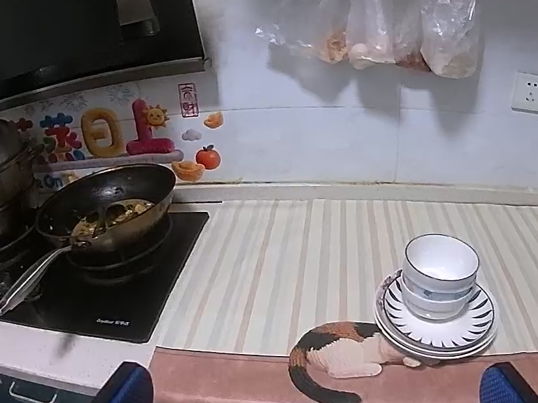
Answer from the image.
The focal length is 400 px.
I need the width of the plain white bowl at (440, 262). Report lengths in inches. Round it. 4 in
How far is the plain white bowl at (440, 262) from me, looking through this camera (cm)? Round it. 59 cm
